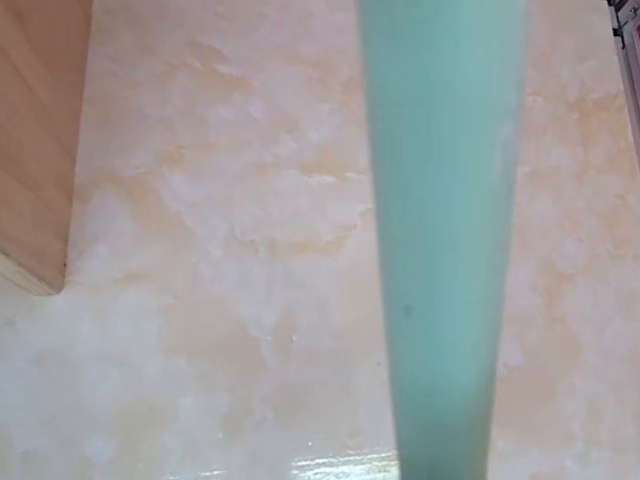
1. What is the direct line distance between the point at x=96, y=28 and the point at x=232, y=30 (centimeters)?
8.3
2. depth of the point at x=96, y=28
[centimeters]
42.1
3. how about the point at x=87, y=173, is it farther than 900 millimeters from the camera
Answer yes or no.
No
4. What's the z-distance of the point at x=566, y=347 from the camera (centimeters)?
39.6
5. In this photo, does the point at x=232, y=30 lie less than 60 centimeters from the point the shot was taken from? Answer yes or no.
Yes
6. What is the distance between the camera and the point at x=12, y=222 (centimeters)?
29.9
